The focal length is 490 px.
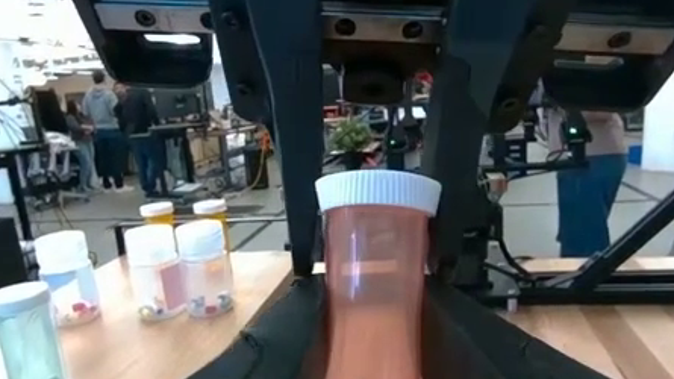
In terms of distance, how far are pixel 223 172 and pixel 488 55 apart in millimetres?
5318

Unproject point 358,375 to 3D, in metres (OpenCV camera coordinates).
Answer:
(0.004, 0.035, 0.091)

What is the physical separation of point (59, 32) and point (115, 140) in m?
1.182

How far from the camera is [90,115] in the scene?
15.963 ft

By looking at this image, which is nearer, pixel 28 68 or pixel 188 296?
pixel 188 296

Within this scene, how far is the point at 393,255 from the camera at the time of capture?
9.5 cm

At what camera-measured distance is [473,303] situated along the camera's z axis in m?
0.089

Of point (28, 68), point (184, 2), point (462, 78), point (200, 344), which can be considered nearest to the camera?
point (462, 78)

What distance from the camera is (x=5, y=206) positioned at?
3912 mm

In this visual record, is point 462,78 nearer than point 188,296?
Yes

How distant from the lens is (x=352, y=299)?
0.308 ft

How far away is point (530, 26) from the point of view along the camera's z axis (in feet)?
0.441

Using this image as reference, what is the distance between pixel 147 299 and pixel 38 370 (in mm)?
100

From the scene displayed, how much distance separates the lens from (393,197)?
9.6 centimetres

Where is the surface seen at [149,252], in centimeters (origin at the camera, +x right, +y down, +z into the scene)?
(-12.5, 4.2, 32.4)

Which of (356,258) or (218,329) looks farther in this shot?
(218,329)

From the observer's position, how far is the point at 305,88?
0.129 m

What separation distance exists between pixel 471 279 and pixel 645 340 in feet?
0.680

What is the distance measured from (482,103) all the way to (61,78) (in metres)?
5.585

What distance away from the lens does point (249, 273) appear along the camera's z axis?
41.8 centimetres

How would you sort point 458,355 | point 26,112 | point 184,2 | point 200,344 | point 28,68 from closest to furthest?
point 458,355 < point 184,2 < point 200,344 < point 26,112 < point 28,68

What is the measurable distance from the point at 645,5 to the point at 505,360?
122mm

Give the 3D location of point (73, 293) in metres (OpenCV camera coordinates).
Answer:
(-0.183, 0.072, 0.334)
